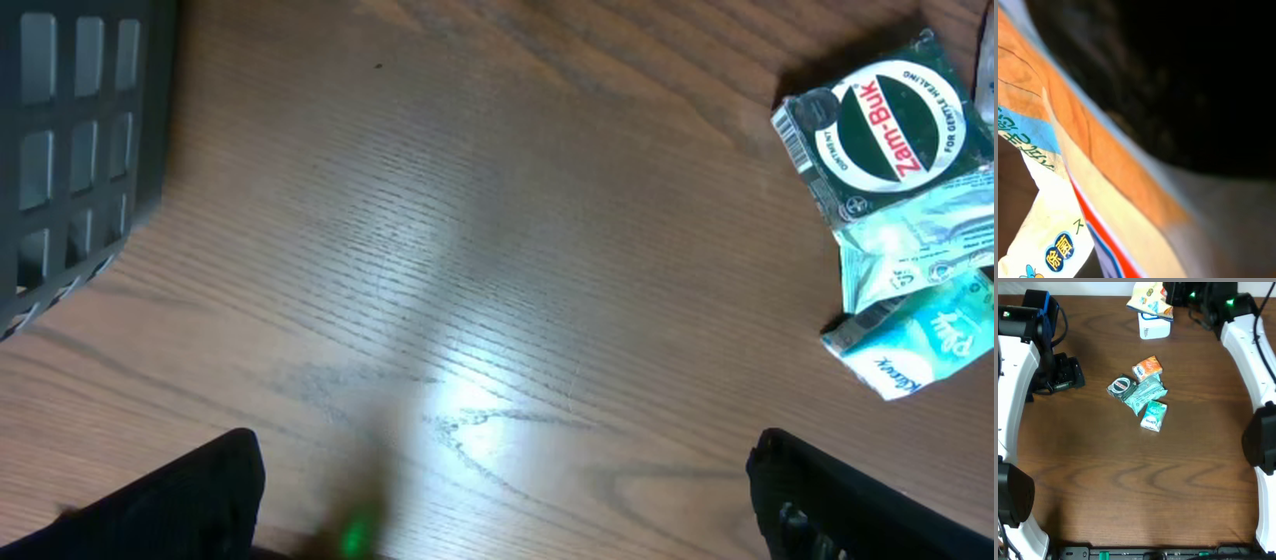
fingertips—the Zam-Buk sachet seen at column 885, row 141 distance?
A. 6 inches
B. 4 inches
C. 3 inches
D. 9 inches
D
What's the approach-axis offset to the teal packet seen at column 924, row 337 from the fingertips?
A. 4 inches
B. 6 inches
B
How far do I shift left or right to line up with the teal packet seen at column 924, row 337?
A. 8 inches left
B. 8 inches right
B
